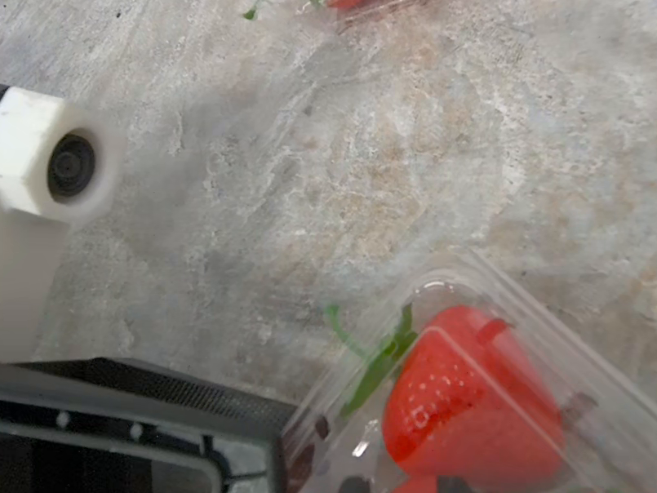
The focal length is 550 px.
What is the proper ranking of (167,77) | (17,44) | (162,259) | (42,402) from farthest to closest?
(17,44) > (167,77) > (162,259) > (42,402)

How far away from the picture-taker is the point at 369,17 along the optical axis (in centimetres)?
23.7

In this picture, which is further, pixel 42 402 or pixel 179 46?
pixel 179 46

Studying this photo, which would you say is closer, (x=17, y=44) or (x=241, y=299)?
(x=241, y=299)

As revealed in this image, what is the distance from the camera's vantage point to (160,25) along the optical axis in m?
0.34

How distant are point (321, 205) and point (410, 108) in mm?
49

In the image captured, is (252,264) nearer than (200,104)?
Yes

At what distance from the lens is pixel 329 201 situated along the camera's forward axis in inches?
8.31

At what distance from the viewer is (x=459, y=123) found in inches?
7.45

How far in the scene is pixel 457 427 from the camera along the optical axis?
113 millimetres

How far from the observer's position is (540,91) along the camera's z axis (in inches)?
6.89

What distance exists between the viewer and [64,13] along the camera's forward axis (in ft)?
1.38

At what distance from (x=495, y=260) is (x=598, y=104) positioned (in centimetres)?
5.7

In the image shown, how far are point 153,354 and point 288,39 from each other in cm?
14.3

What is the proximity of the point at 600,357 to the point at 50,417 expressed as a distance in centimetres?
13.0

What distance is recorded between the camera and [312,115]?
0.23m

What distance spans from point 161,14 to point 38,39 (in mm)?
137

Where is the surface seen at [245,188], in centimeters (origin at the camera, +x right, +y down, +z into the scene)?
(-3.4, -2.4, 24.1)

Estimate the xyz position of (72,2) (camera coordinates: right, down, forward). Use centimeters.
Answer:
(-18.3, -16.7, 42.0)

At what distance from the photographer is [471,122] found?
18.6 cm

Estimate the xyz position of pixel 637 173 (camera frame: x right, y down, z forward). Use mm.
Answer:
(90, -20, 147)

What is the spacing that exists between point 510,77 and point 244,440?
0.14m

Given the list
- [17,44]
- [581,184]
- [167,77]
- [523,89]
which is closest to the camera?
[581,184]
